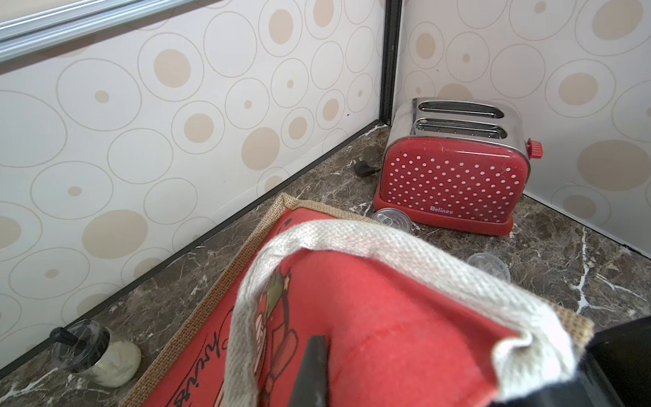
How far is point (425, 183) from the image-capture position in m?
0.537

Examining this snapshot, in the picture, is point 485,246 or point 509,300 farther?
point 485,246

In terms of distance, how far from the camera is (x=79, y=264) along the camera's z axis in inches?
20.97

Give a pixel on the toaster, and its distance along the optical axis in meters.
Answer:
(451,182), 0.516 meters

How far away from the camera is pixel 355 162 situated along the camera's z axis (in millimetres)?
762

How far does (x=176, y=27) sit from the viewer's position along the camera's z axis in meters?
0.448

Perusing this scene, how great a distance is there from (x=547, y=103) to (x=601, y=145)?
12.4cm

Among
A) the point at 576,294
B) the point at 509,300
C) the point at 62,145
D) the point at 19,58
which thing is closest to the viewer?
the point at 509,300

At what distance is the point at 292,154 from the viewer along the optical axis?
76.1 centimetres

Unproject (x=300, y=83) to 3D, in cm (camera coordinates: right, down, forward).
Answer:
(-5.8, -26.6, 66.3)

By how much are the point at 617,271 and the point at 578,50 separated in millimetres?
381

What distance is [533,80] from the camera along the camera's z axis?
0.572 m

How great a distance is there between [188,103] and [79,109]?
0.157 metres

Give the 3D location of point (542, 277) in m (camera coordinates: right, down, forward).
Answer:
(0.397, 0.126, 0.517)

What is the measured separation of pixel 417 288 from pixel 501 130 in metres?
0.508

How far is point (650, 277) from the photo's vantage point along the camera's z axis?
19.62 inches

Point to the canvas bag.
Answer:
(384, 338)

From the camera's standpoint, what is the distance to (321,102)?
733mm

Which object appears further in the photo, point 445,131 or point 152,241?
point 152,241
